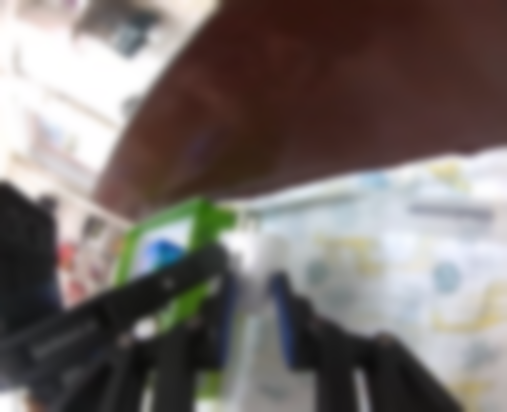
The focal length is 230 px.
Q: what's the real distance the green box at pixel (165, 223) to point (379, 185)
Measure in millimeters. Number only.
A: 262
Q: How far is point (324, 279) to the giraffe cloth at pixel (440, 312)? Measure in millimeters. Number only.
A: 91
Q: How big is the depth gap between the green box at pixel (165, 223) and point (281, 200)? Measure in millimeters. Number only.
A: 103
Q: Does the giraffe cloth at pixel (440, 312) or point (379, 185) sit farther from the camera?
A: point (379, 185)
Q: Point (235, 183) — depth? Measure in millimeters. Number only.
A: 214
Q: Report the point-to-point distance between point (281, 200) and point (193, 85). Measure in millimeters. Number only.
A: 116
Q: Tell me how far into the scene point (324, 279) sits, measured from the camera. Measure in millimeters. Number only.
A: 160
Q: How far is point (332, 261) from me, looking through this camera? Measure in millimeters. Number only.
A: 162
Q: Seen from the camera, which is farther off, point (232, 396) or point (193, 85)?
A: point (232, 396)
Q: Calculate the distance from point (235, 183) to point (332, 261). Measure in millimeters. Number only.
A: 112
